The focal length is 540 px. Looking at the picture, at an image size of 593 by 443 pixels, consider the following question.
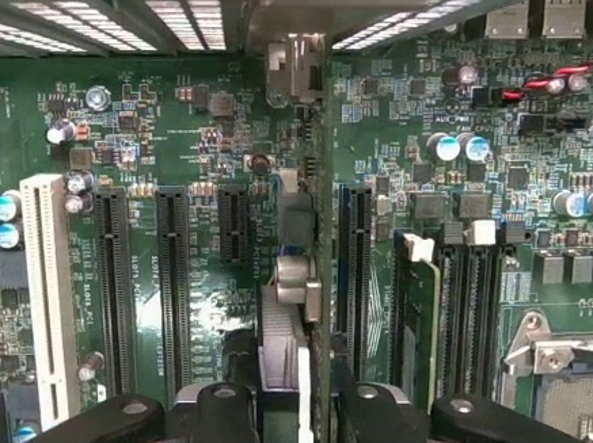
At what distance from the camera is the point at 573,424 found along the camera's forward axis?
8.33 inches

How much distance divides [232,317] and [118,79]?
3.53 inches

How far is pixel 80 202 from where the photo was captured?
16.5 cm

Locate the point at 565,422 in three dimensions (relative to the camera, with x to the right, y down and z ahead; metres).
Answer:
(0.101, 0.075, 0.211)

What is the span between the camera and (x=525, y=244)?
0.196m

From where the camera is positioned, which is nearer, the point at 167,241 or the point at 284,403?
the point at 284,403

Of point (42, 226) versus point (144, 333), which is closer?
point (42, 226)

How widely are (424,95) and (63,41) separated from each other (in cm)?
11.4

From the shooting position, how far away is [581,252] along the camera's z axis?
0.197m

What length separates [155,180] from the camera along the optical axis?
17.6 centimetres

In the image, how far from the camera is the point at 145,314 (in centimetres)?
18.4

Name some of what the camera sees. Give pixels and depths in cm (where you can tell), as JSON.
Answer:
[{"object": "green motherboard", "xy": [179, 157], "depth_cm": 17.5}, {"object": "gpu", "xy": [296, 266]}]

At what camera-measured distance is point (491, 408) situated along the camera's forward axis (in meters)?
0.106

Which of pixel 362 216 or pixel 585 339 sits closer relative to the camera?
pixel 362 216

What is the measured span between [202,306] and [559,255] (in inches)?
4.97

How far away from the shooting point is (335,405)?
11.7cm

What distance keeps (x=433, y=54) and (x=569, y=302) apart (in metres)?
0.103

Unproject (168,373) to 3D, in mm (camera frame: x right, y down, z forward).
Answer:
(-45, 54, 189)
